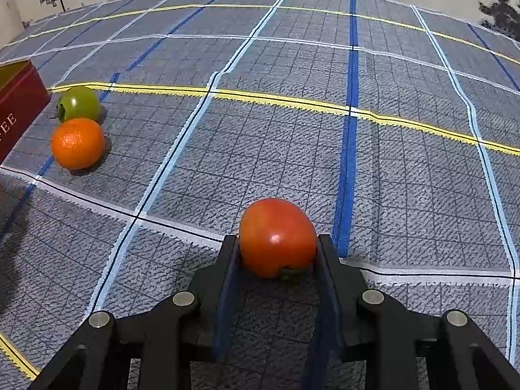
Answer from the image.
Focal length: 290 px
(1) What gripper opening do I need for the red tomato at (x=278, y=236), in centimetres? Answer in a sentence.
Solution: The red tomato at (x=278, y=236) has a width of 3.0 centimetres.
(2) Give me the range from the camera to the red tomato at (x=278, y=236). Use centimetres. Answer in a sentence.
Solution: From the viewpoint of this photo, the red tomato at (x=278, y=236) is 10.3 centimetres away.
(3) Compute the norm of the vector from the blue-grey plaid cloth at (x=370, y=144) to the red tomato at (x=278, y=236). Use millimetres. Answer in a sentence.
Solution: The 3D distance between the blue-grey plaid cloth at (x=370, y=144) and the red tomato at (x=278, y=236) comes to 97 millimetres.
